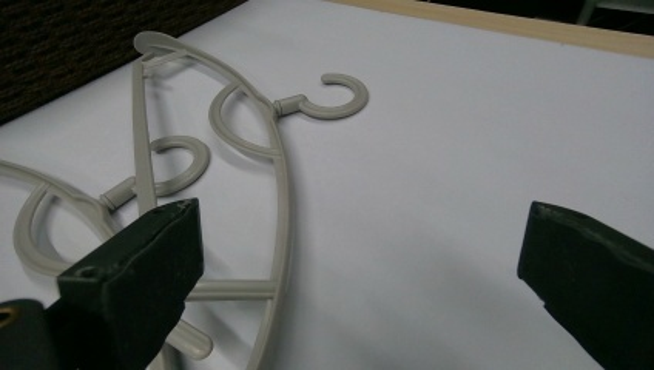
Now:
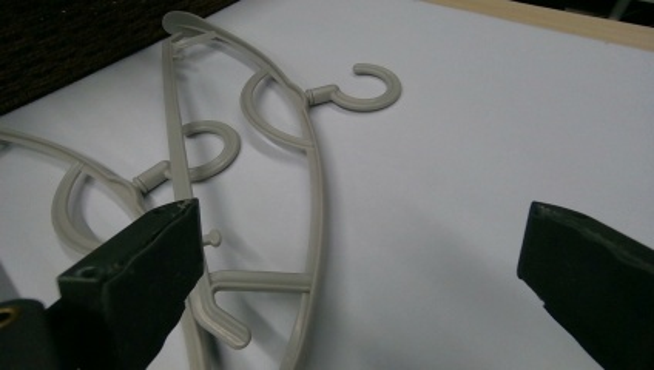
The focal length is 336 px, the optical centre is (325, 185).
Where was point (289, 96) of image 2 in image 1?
[258, 108]
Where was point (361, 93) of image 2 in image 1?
[329, 101]
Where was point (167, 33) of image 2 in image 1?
[138, 53]
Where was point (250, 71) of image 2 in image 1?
[220, 86]
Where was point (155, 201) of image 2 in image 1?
[122, 217]
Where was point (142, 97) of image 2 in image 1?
[113, 117]
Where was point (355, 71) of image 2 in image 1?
[323, 81]
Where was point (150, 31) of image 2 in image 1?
[121, 52]
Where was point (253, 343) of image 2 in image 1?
[218, 353]
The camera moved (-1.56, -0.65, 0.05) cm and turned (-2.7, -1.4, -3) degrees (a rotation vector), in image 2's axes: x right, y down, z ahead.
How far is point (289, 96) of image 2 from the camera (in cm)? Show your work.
In image 1: (258, 108)
Lens distortion: small
With the camera's turn undone = (258, 108) rotated by (2.7, 1.4, 3) degrees = (270, 88)
Disparity in x = 270 - 289 = -19 px
Pixels from centre = 270 - 325 = -55 px
Depth = (focal length * move right - pixels from centre * move ahead) / disparity = (336 * (-1.56) - (-55) * 0.05) / (-19) = (-524.16 - (-2.75)) / (-19) = -521.41 / (-19) = 27.4 cm
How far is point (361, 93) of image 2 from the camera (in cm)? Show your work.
In image 1: (329, 101)
Lens distortion: small
With the camera's turn undone = (329, 101) rotated by (2.7, 1.4, 3) degrees = (342, 84)
Disparity in x = 342 - 361 = -19 px
Pixels from centre = 342 - 325 = 17 px
Depth = (focal length * move right - pixels from centre * move ahead) / disparity = (336 * (-1.56) - 17 * 0.05) / (-19) = (-524.16 - 0.85) / (-19) = -525.01 / (-19) = 27.6 cm
